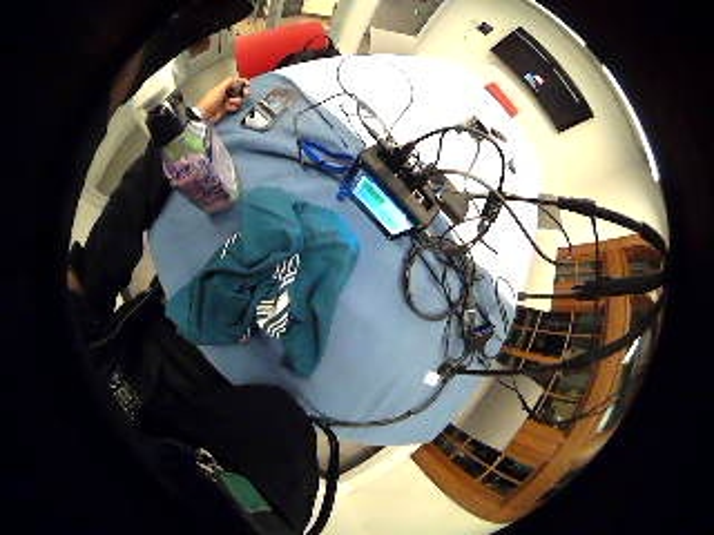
### Which of the surface at (396, 159) and the surface at (333, 279) is the camera farther from?
the surface at (333, 279)

### Depth check: is the surface at (246, 228) in front of the surface at (387, 199) from the camera's point of view? Reply YES or NO.
YES

### Please report the distance between the lens and the surface at (335, 299).
0.223 metres

### How far does the surface at (264, 215) lie from the point of view of this shot?
0.185 metres

### Estimate the distance between the camera and the surface at (210, 317).
0.179 metres

